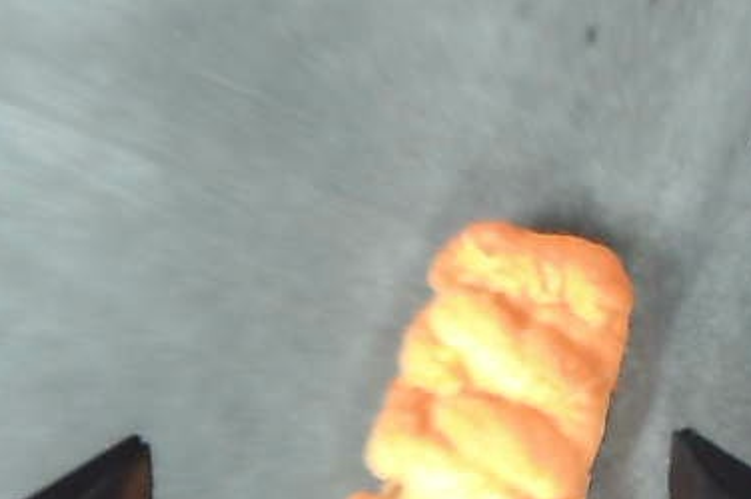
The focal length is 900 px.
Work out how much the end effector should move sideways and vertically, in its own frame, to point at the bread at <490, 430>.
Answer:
right 0.019 meters and down 0.049 meters
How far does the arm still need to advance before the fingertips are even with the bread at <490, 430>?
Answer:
about 0.084 meters
